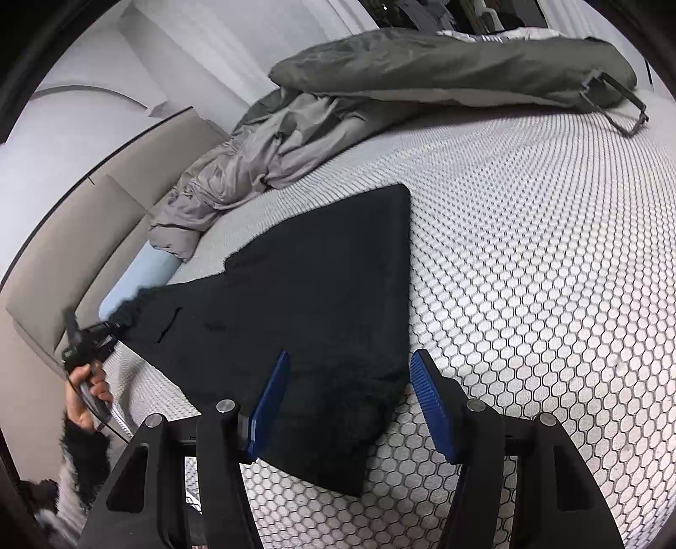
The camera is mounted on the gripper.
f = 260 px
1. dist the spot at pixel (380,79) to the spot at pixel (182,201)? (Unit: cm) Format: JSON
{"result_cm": 79.8}
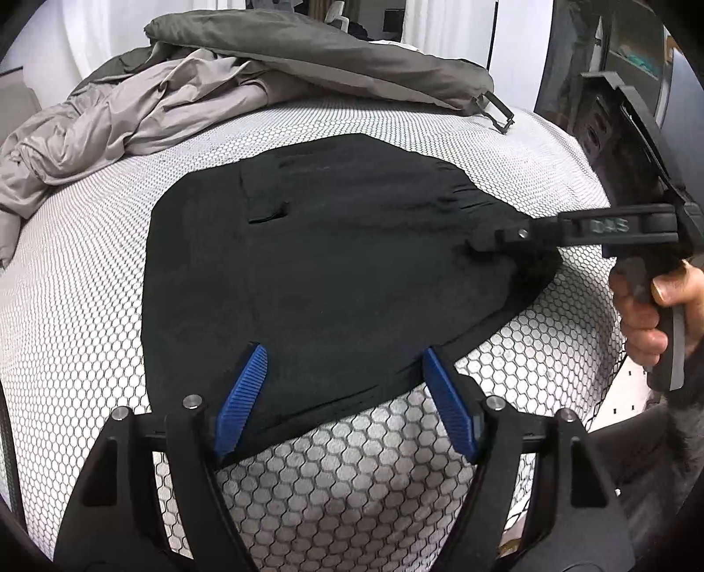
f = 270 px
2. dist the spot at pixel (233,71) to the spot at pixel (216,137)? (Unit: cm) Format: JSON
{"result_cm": 20.3}
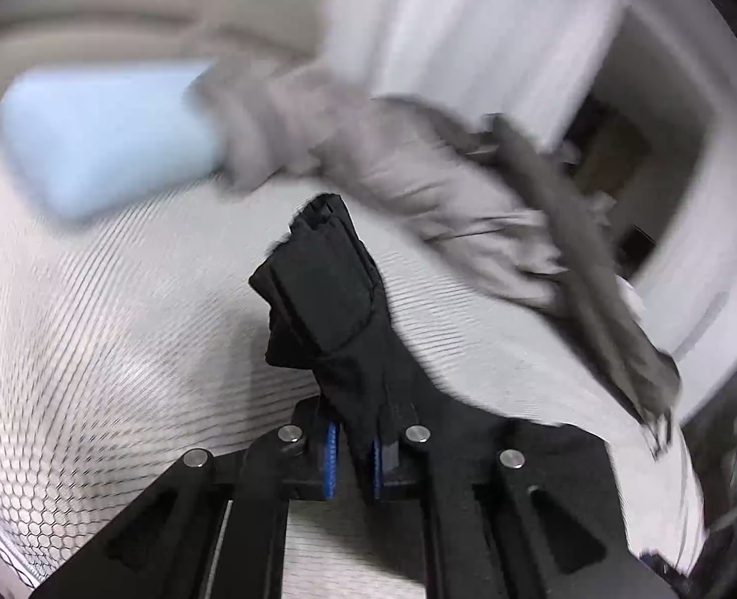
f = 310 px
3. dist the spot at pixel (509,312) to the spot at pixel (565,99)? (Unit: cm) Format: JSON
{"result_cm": 148.4}
